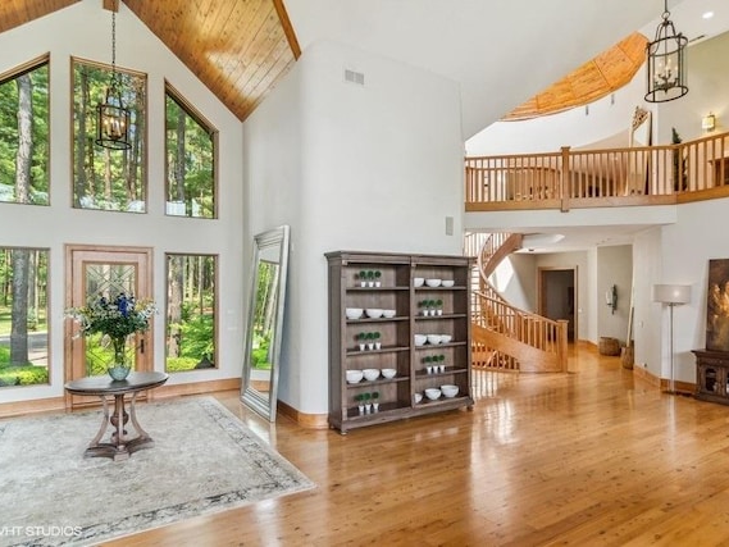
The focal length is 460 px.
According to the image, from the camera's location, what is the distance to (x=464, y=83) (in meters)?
6.17

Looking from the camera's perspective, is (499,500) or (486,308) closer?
(499,500)

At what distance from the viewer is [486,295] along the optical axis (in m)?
8.98

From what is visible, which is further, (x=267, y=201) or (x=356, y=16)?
(x=267, y=201)

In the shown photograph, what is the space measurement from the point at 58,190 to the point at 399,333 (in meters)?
4.81

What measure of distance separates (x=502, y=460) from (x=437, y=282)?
216cm

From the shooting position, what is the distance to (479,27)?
5.32 metres

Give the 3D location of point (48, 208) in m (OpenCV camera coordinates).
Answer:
(-4.07, -0.84, 6.08)

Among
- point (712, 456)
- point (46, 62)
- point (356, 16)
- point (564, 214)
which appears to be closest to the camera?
point (712, 456)

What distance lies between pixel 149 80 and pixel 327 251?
13.4 ft

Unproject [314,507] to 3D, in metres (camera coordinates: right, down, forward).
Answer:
(-0.34, 1.62, 3.19)

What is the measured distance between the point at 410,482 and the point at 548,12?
17.4 ft

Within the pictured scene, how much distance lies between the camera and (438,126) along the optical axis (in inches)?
235

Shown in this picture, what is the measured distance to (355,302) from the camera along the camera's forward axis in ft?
17.3

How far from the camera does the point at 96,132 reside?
6463 mm

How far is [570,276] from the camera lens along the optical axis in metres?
14.3

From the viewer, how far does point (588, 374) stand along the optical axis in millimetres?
8046

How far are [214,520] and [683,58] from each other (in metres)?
5.92

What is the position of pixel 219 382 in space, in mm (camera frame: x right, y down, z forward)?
(-2199, 1660, 7091)

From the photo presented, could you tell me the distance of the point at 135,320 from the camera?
445 centimetres

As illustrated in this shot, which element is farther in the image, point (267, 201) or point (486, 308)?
point (486, 308)

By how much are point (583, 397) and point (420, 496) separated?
401 centimetres

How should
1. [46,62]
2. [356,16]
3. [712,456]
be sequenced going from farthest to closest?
[46,62]
[356,16]
[712,456]
